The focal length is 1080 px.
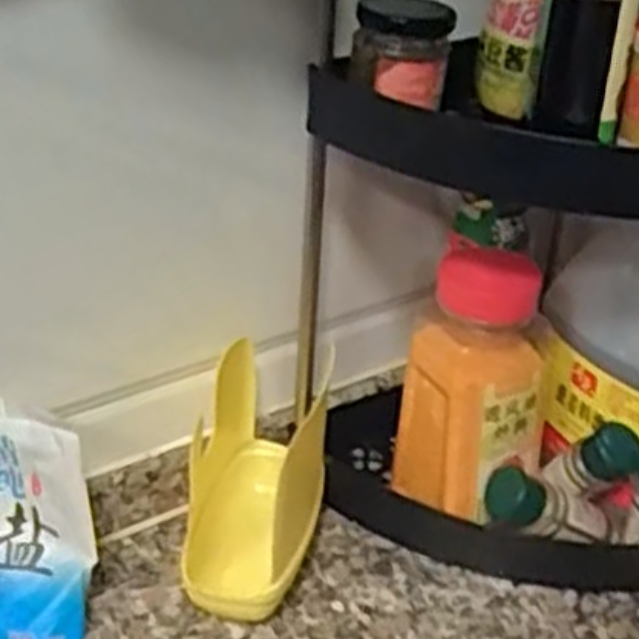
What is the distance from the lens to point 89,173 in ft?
2.111

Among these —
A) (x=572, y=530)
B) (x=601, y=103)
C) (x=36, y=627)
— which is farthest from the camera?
(x=572, y=530)

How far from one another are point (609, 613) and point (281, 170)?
36.1 cm

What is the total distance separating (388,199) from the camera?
0.790 m

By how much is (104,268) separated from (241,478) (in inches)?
8.22

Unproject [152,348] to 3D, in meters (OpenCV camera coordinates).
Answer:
(-0.113, 0.020, 0.732)

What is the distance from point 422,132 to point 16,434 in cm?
32.2

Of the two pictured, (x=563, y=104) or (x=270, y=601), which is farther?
(x=270, y=601)

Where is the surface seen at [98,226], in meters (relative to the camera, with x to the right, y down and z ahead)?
(-0.136, -0.058, 0.660)

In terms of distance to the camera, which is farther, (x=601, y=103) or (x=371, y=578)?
(x=371, y=578)

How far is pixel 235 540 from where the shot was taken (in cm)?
80.8

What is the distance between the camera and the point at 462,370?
0.701 metres

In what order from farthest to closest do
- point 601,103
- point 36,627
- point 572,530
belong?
1. point 572,530
2. point 36,627
3. point 601,103

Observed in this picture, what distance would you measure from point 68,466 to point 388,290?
300 mm

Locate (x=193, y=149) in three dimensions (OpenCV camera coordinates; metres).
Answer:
(-0.079, -0.106, 0.671)

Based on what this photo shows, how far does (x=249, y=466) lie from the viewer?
2.645 ft

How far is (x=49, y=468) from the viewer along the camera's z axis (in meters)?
0.670

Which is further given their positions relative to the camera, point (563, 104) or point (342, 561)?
point (342, 561)

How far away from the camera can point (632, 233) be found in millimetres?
742

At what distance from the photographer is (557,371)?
0.777m

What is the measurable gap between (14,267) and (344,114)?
228 millimetres

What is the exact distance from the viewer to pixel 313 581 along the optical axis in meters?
0.736

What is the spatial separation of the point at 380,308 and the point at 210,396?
16.1cm
